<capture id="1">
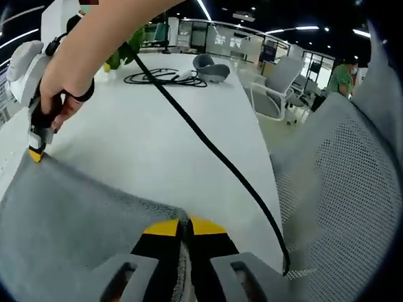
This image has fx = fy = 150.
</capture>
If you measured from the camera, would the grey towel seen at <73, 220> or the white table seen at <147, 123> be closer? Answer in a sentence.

In this photo, of the grey towel seen at <73, 220> and the white table seen at <147, 123>, the one closer to the camera is the grey towel.

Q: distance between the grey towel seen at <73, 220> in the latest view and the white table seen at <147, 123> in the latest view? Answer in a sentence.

Between the grey towel seen at <73, 220> in the latest view and the white table seen at <147, 123> in the latest view, the distance is 0.209m.

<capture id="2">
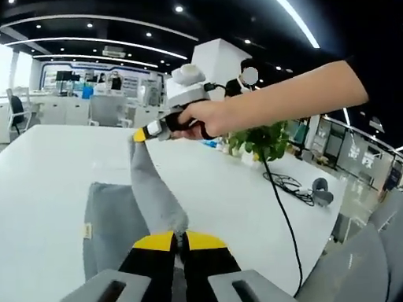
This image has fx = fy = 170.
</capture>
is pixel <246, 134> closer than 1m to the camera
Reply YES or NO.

YES

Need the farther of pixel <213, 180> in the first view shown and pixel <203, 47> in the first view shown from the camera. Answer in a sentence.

Of the two, pixel <213, 180> in the first view shown and pixel <203, 47> in the first view shown, the farther is pixel <203, 47> in the first view shown.

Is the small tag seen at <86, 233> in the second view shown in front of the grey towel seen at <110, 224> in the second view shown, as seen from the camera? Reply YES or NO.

YES

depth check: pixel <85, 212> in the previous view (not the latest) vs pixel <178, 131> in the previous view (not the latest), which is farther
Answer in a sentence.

For pixel <85, 212> in the previous view (not the latest) versus pixel <178, 131> in the previous view (not the latest), the deeper object is pixel <178, 131> in the previous view (not the latest).

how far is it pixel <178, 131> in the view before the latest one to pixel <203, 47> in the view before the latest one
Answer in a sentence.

The estimated distance from pixel <203, 47> in the view before the latest one to pixel <178, 131> in the view before the latest one is 6.446m.

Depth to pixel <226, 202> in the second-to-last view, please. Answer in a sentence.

The camera is separated from pixel <226, 202> in the second-to-last view by 0.165m.

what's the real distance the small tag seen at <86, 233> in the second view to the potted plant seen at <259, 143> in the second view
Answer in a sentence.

From the small tag seen at <86, 233> in the second view to the potted plant seen at <259, 143> in the second view it is 0.796m.

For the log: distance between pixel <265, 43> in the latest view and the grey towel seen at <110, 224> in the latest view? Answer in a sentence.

Going straight from pixel <265, 43> in the latest view to the grey towel seen at <110, 224> in the latest view covers 4.204m.

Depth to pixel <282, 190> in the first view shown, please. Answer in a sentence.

Measured from the camera, pixel <282, 190> in the first view shown is 0.185m away.

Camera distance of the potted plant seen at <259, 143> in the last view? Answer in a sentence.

The camera depth at the potted plant seen at <259, 143> in the last view is 0.813m.

